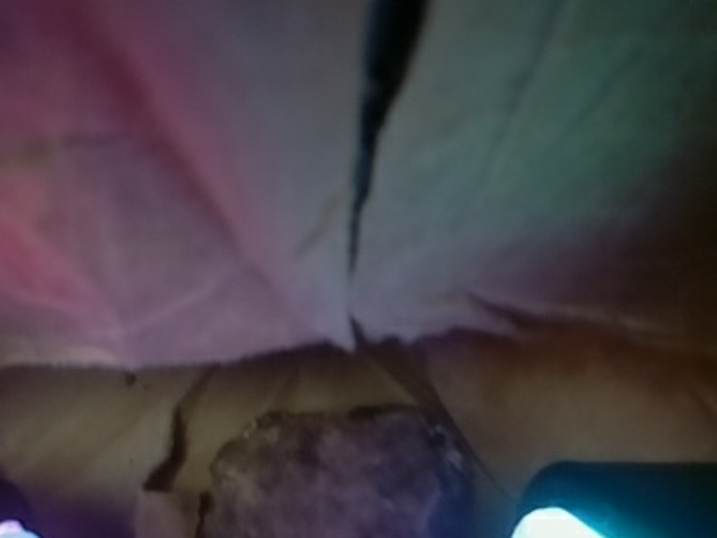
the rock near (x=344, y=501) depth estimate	7 cm
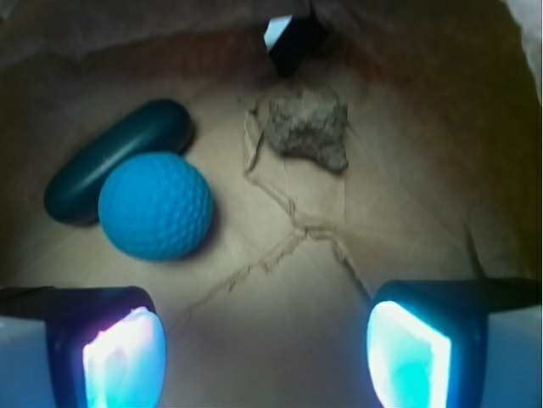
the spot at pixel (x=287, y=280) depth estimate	12 cm
